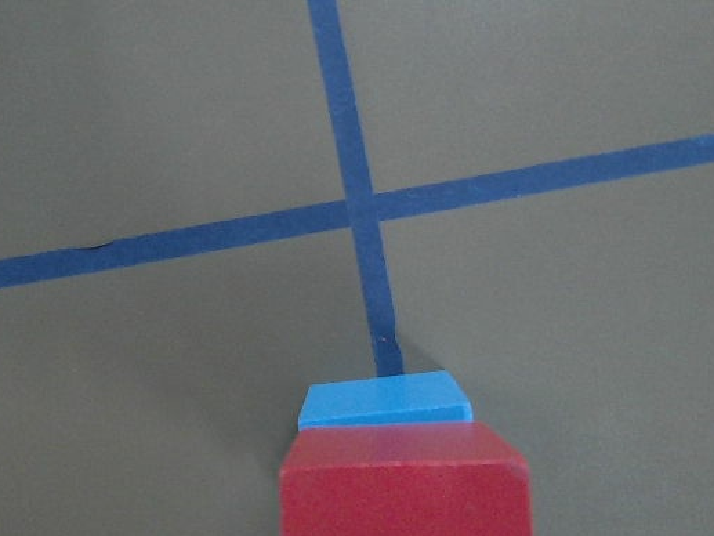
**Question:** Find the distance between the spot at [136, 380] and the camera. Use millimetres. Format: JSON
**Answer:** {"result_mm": 231}

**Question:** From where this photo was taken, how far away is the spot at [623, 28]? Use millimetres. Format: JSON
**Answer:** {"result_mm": 227}

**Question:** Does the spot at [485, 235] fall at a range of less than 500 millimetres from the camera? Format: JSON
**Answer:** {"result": true}

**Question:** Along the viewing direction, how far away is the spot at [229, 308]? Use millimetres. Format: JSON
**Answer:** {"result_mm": 231}

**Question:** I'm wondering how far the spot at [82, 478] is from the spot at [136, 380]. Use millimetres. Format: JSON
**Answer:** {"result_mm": 41}

